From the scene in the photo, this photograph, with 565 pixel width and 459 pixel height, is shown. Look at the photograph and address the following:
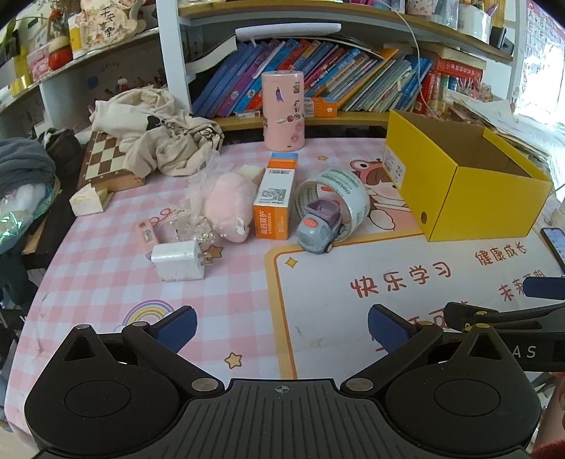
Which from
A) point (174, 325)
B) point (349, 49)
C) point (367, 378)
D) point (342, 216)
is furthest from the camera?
point (349, 49)

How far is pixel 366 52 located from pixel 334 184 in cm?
51.8

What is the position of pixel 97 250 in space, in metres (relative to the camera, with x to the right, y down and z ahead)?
(-0.286, 0.011, 0.332)

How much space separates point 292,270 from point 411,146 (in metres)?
0.26

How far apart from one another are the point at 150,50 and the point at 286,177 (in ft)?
2.29

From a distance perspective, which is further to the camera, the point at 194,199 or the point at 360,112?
the point at 360,112

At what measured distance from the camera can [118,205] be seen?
1.366 feet

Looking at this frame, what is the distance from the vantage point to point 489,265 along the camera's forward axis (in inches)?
11.42

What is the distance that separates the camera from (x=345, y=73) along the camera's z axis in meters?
0.56

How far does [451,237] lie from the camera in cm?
32.1

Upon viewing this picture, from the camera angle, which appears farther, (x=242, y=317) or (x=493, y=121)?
(x=493, y=121)

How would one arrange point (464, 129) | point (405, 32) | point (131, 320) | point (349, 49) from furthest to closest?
point (405, 32) > point (349, 49) > point (464, 129) > point (131, 320)

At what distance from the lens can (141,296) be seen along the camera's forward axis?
275 mm

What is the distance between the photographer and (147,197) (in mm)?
427

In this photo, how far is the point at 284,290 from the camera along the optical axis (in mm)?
281

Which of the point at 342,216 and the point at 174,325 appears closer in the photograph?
the point at 174,325

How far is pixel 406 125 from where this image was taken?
1.148 feet

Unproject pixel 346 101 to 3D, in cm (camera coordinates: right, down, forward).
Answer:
(16.4, -37.1, 60.7)

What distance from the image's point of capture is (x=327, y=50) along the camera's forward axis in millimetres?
508

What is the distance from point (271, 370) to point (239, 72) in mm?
616

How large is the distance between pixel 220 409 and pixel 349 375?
193mm

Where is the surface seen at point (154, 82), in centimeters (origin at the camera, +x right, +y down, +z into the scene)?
(-39.0, -48.4, 61.6)

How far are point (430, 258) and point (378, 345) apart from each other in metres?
0.15
